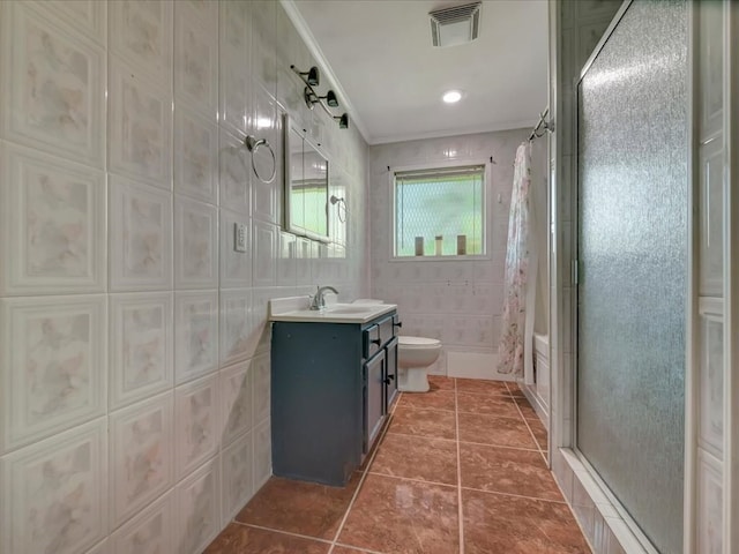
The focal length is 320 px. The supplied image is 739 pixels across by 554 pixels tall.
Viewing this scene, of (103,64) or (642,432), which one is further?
(642,432)

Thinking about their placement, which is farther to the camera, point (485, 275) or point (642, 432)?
point (485, 275)

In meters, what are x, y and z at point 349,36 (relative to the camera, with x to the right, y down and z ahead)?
(-0.12, -1.45, 1.92)

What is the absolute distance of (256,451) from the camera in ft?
4.69

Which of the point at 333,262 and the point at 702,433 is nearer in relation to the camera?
the point at 702,433

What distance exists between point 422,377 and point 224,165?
221 cm

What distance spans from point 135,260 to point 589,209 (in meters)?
1.66

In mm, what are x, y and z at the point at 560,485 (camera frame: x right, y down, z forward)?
(866, 945, 1450)

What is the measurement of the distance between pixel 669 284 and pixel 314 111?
1999 mm

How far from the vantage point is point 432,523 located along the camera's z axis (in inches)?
48.7

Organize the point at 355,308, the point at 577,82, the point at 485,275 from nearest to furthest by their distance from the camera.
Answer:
the point at 577,82 → the point at 355,308 → the point at 485,275

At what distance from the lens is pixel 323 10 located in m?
1.74

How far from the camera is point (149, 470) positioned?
920 millimetres

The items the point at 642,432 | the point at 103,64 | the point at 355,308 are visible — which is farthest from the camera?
the point at 355,308

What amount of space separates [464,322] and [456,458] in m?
1.64

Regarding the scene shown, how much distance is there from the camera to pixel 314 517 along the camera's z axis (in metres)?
1.27

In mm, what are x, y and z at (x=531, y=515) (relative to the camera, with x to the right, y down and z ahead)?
(649, 954, 1280)

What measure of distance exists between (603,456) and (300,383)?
125 centimetres

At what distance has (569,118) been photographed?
148 cm

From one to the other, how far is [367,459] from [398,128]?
2.87 meters

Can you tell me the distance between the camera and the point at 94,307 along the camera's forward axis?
77cm

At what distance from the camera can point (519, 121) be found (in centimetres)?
300

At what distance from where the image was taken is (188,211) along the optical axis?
3.47 ft
